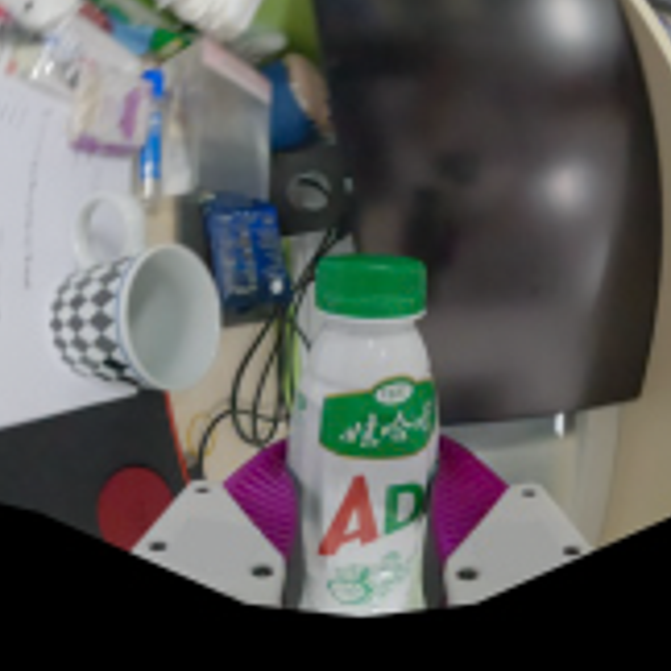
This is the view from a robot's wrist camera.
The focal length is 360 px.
- Guess how far the spot at (209, 93) is from the lens.
A) 19 inches
B) 10 inches
C) 5 inches
D) 37 inches
- B)
- Does the gap between the lens and the white cup at (142, 312) exceed 5 inches?
A) No
B) Yes
- B)
- What's the additional depth of the blue box at (250, 254) compared with the small white bottle at (366, 449)?
A) 20 inches
B) 10 inches
- B)
- Less than 5 inches between the lens and the spot at (142, 312)?
A) No
B) Yes
- A)
- Which is further into the scene, the spot at (263, 428) or the spot at (200, 105)?
A) the spot at (200, 105)
B) the spot at (263, 428)
- B)
- Given the spot at (474, 254) and the spot at (159, 138), return the one farther from the camera.
A) the spot at (159, 138)
B) the spot at (474, 254)
- B)
- Give the 3D distance separating the white cup at (142, 312) and the blue box at (250, 254).
A) 6 inches
B) 4 inches
- A)
- What's the camera depth reading for the spot at (180, 209)?
A) 12 inches
B) 1 inch
C) 6 inches
D) 3 inches
- A)
